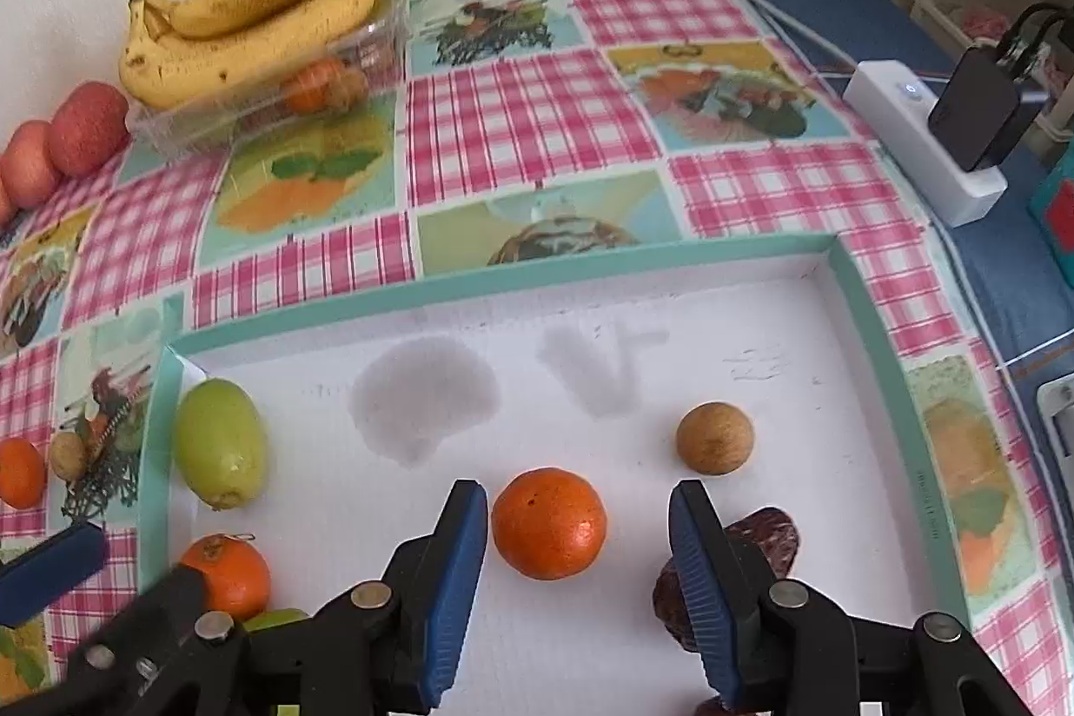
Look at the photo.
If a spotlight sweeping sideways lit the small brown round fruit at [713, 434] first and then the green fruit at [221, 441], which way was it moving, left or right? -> left
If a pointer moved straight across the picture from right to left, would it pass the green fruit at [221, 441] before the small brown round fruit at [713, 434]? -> no
